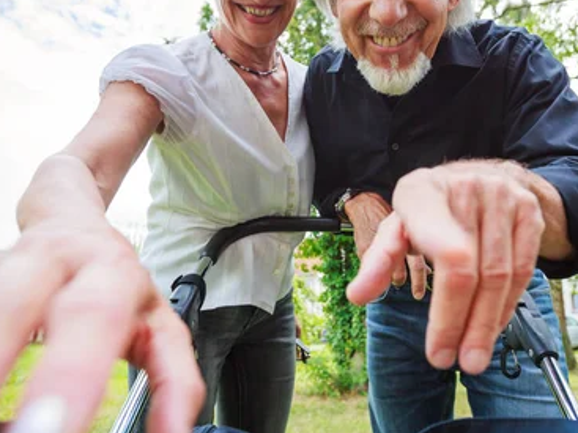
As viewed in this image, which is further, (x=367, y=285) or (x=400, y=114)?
(x=400, y=114)

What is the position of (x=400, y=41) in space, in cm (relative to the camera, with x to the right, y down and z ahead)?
(41, -65, 165)

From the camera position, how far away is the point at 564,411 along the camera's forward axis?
1013 millimetres

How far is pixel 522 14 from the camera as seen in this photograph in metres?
7.91

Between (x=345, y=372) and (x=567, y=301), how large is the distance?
84.1 ft

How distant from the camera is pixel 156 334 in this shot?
20.6 inches

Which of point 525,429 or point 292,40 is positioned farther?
point 292,40

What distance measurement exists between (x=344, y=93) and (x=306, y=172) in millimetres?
372

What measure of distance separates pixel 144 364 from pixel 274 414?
1.60 metres

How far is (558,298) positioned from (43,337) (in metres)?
10.7

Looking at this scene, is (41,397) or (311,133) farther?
(311,133)

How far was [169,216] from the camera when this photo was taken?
1770 mm

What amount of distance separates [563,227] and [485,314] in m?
0.49

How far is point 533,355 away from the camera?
3.73 feet

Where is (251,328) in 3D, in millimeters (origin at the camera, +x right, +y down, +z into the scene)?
(-141, 438, 1901)

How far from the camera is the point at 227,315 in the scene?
1690 millimetres

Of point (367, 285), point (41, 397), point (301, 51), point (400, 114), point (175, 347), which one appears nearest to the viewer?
point (41, 397)

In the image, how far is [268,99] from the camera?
72.1 inches

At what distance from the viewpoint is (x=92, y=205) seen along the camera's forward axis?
0.73m

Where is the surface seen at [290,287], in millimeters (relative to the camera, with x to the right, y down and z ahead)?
(14, 301, 2034)

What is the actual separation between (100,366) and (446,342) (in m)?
0.46

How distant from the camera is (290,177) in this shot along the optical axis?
1715 mm

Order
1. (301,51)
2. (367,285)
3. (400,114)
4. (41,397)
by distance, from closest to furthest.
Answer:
(41,397) < (367,285) < (400,114) < (301,51)
